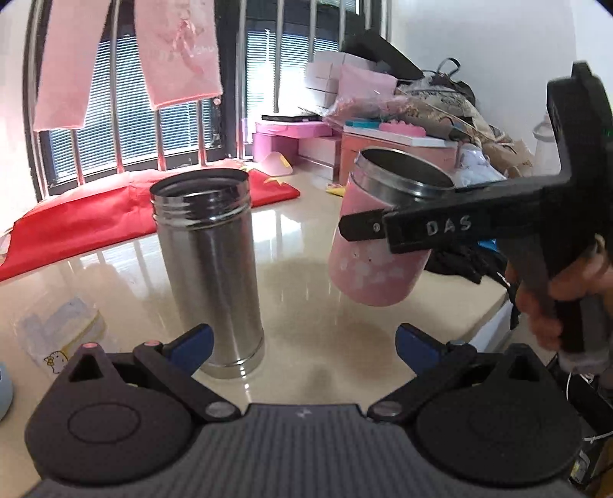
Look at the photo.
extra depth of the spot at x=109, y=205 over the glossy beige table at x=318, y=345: 232mm.
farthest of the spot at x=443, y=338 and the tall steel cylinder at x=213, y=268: The spot at x=443, y=338.
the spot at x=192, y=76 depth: 591mm.
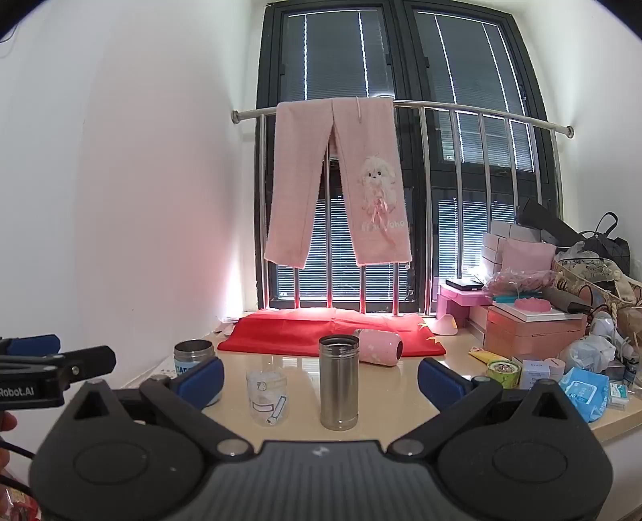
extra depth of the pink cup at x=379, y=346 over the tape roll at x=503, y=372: 177mm.
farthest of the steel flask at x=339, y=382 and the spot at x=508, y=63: The spot at x=508, y=63.
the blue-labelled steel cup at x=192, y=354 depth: 479mm.
